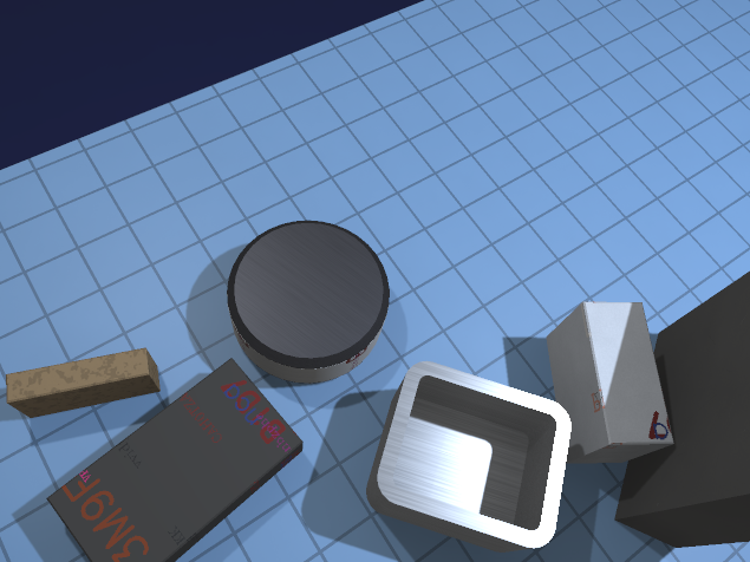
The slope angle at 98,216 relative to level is 0°.
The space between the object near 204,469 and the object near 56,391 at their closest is 1.6 cm.
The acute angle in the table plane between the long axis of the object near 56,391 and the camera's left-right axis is 14°.
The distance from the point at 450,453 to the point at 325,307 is 10.0 cm.
